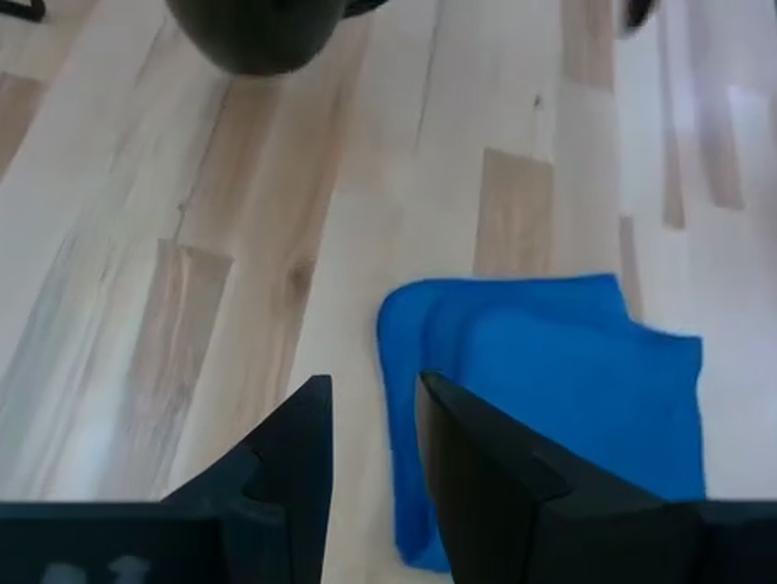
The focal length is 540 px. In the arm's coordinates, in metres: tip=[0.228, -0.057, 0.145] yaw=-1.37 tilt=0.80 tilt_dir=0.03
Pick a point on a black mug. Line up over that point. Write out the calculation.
Black mug: pixel (260, 38)
Spot straight below the gripper: (289, 484)
Gap right in the picture ≈ -0.027 m
Gap up in the picture ≈ 0.192 m
Picture right, in the arm's axes = (cos(yaw), sin(yaw)) = (cos(-1.37), sin(-1.37)) = (0.199, -0.980)
Picture up, in the arm's axes = (-sin(yaw), cos(yaw)) = (0.980, 0.199)
Move = gap right × picture right + gap up × picture up = -0.027 × (0.199, -0.980) + 0.192 × (0.980, 0.199) = (0.183, 0.065) m
Target = tip + move = (0.228, -0.057) + (0.183, 0.065) = (0.411, 0.008) m
Length of the move = √(0.183² + 0.065²) = 0.194 m
Lined up before moving (within 0.02 m)? 0.194 ≥ 0.02, so no
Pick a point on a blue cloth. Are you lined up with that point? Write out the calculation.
Blue cloth: pixel (539, 341)
Spot straight below the gripper: (289, 484)
Gap right in the picture ≈ 0.129 m
Gap up in the picture ≈ 0.072 m
Picture right, in the arm's axes = (cos(yaw), sin(yaw)) = (cos(-1.37), sin(-1.37)) = (0.199, -0.980)
Picture up, in the arm's axes = (-sin(yaw), cos(yaw)) = (0.980, 0.199)
Move = gap right × picture right + gap up × picture up = 0.129 × (0.199, -0.980) + 0.072 × (0.980, 0.199) = (0.096, -0.112) m
Target = tip + move = (0.228, -0.057) + (0.096, -0.112) = (0.324, -0.169) m
Length of the move = √(0.096² + (-0.112)²) = 0.148 m
Lined up (within 0.02 m)? 0.148 ≥ 0.02, so no
